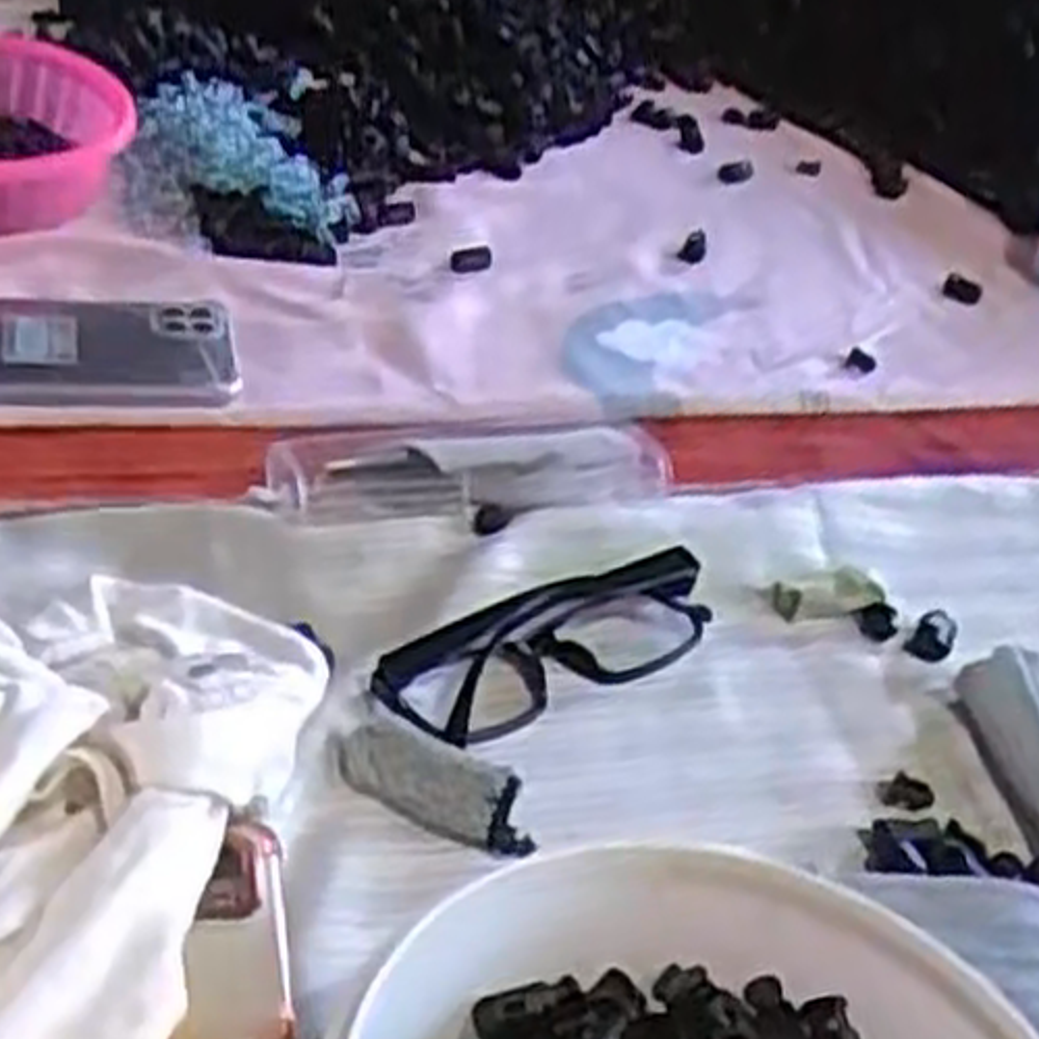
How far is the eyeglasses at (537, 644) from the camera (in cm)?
53.9
